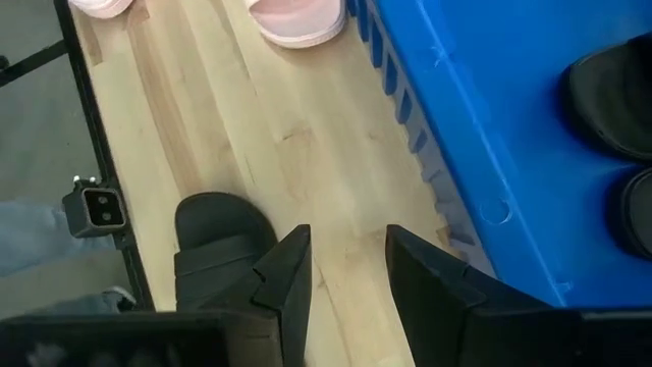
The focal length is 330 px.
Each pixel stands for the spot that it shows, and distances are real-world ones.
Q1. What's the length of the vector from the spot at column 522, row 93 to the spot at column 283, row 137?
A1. Best guess: 0.237 m.

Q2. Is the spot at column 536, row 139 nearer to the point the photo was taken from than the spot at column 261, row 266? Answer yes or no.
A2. No.

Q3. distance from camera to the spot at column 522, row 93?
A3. I'd estimate 0.314 m.

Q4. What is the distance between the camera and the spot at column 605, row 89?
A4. About 0.276 m from the camera.

